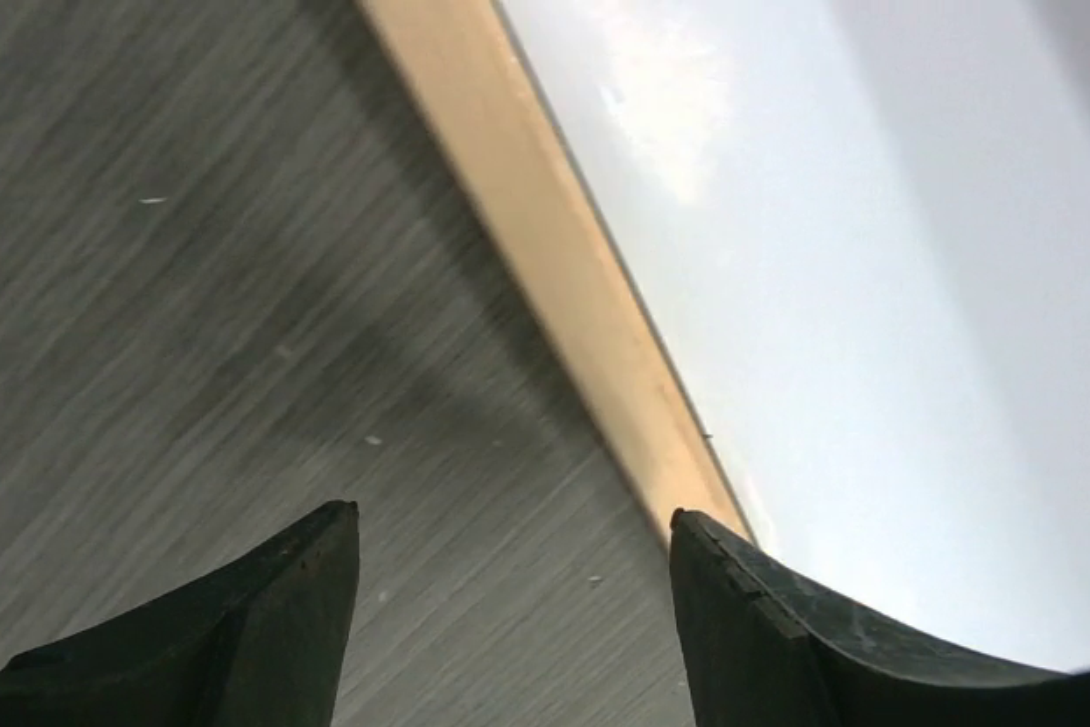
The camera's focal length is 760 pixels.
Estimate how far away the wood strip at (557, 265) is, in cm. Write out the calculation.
True span ≈ 2.0 cm
Endpoints: (519, 287), (607, 238)
Span in the image = sqrt((607 - 519)^2 + (287 - 238)^2) = 101 px
Depth = focal length * true span / span in the image = 760 * 2.0 / 101 = 15.0 cm
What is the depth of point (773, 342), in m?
0.177
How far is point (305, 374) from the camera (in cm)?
15.3
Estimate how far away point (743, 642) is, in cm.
9.8
